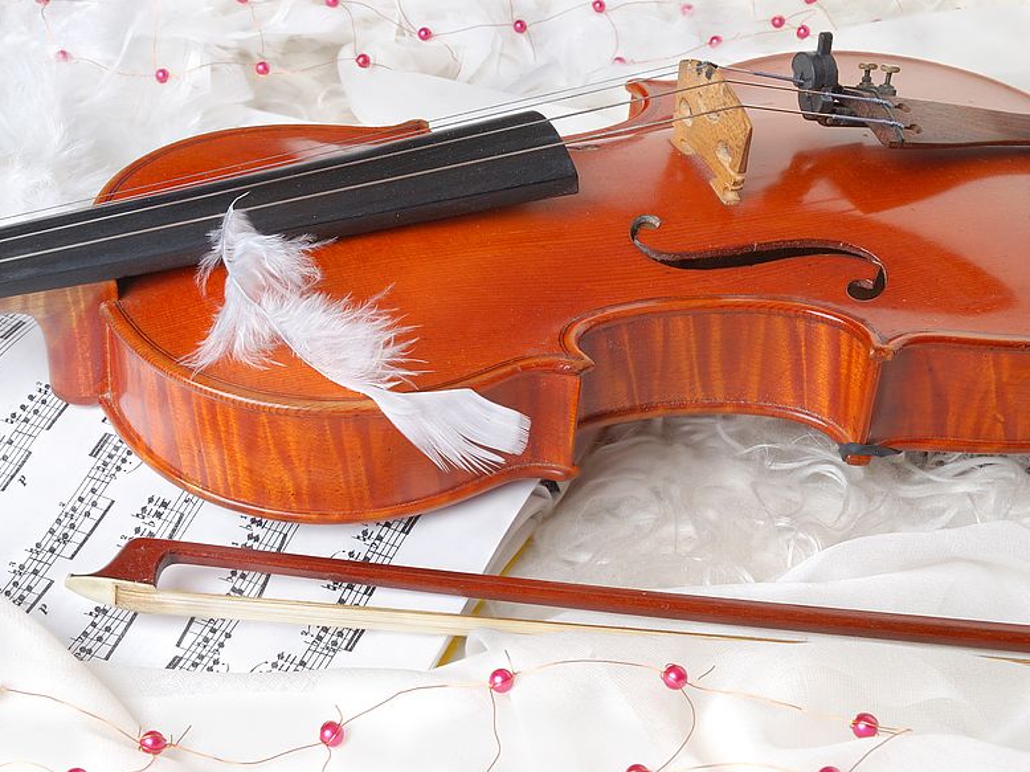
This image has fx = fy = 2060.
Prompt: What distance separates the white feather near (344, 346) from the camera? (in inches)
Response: 19.7

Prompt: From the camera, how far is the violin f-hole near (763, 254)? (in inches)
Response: 21.1

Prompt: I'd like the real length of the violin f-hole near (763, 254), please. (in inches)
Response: 2.6

